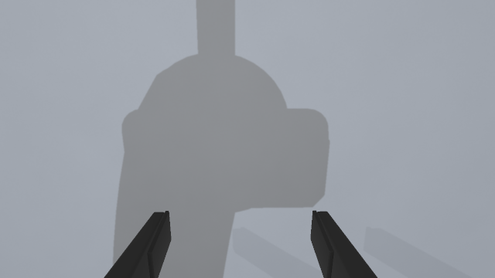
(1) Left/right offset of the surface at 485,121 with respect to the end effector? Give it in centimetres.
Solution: 11.3 centimetres to the right
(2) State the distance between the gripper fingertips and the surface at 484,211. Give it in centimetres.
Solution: 12.7 centimetres
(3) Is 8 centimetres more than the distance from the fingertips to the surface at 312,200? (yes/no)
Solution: Yes
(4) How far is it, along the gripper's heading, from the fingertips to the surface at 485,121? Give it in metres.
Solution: 0.021 metres
